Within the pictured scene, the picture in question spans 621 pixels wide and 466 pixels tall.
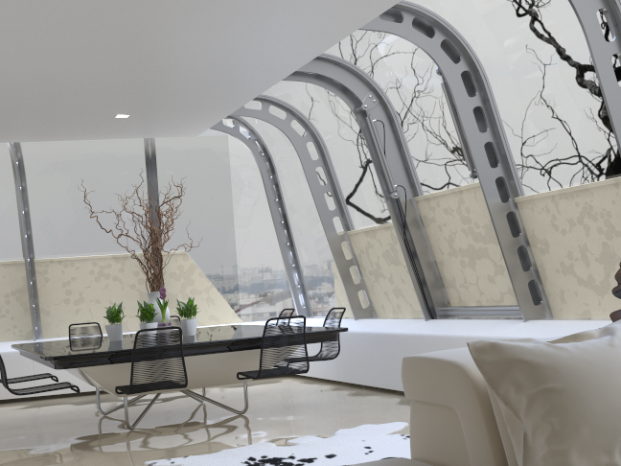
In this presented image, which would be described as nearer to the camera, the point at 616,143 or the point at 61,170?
the point at 616,143

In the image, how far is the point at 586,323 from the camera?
616 cm

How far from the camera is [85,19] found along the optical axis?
5.48 m

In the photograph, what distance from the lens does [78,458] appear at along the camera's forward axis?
624cm

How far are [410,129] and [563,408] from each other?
578 centimetres

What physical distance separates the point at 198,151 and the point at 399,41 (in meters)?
4.20

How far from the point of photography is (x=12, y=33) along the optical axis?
5666 millimetres

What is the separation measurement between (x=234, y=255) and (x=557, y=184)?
5.62m

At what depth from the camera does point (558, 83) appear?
6.11 m

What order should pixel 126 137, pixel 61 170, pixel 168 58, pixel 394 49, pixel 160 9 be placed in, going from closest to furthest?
1. pixel 160 9
2. pixel 168 58
3. pixel 394 49
4. pixel 126 137
5. pixel 61 170

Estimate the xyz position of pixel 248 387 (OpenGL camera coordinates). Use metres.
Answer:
(-0.73, -1.83, -10.03)

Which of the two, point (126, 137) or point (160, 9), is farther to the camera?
point (126, 137)

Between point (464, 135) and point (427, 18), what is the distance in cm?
96

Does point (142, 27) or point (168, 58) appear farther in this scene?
point (168, 58)

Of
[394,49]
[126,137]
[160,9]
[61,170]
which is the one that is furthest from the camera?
[61,170]

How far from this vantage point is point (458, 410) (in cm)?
283

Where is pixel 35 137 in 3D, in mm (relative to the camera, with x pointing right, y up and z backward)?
(-2867, 991, -9126)

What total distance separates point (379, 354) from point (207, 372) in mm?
2040

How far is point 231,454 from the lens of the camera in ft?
19.3

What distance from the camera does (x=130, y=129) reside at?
903 centimetres

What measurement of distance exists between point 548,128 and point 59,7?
3.50 m

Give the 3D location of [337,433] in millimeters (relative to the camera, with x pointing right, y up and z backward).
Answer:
(206, -1517, -6353)

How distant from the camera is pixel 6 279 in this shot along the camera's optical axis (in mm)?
10683
